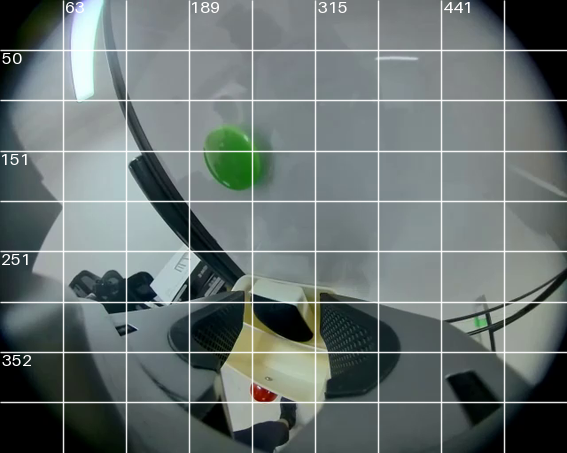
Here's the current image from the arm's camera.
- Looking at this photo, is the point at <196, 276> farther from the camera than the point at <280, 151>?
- yes
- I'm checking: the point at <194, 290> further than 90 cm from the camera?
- no
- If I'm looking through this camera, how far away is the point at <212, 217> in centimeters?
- 10.2 cm
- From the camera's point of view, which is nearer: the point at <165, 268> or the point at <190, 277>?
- the point at <190, 277>
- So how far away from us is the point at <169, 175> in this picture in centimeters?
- 8.7 cm
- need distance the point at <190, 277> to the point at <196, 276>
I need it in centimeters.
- 2.7 cm
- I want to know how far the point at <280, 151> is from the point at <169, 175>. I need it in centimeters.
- 10.1 cm
